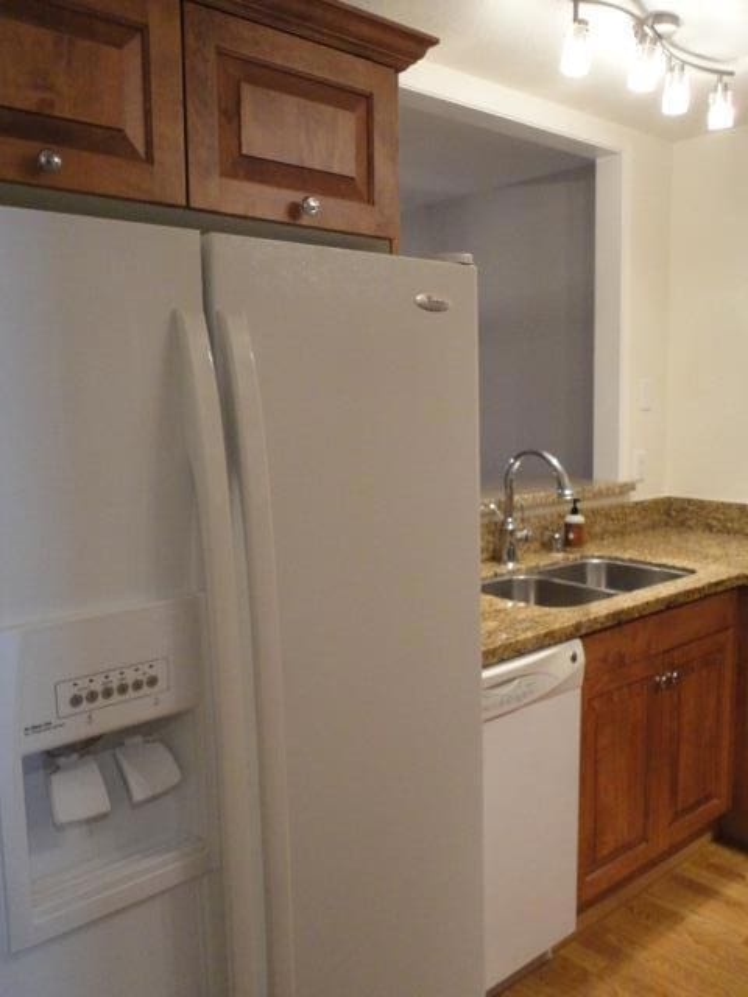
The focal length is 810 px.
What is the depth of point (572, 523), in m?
2.727
